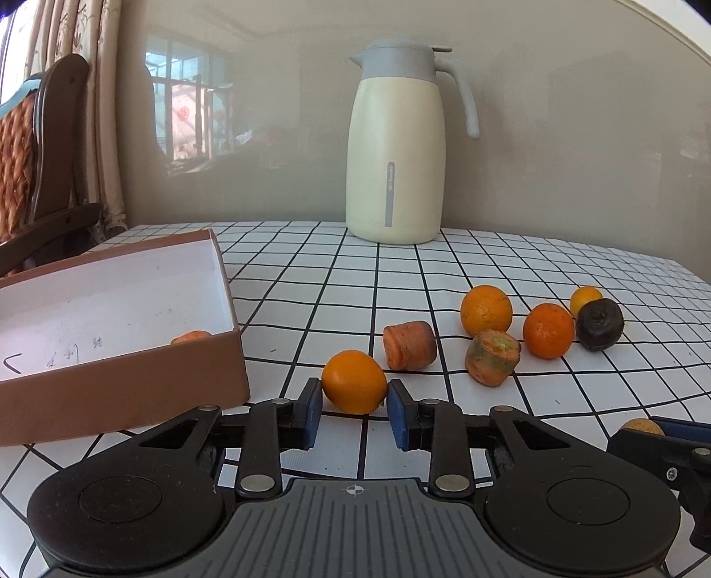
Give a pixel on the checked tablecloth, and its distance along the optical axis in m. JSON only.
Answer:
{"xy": [311, 285], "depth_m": 0.304}

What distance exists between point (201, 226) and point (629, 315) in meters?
0.606

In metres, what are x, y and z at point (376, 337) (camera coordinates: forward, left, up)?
(0.233, -0.014, -0.021)

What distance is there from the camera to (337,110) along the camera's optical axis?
0.464 m

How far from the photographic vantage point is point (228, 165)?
517 millimetres

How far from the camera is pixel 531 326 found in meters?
0.206

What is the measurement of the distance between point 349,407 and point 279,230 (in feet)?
1.212

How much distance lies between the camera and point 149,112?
471mm

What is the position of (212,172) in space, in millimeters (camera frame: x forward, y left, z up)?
(523, 258, 243)

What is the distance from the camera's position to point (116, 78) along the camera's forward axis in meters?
0.429

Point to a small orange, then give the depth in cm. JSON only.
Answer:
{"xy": [354, 381], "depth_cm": 14.3}

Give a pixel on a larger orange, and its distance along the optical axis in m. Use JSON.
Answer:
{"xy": [486, 310], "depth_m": 0.210}

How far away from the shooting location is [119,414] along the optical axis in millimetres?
134

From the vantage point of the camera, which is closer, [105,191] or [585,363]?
[585,363]

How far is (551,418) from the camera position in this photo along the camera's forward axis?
0.157 metres

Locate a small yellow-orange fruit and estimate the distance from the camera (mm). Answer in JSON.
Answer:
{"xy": [585, 298], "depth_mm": 237}

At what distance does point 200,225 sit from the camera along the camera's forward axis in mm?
511

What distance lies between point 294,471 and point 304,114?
0.514m

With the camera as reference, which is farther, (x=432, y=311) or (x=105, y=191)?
(x=105, y=191)

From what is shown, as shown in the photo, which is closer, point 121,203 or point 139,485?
point 139,485

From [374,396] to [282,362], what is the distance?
0.266ft
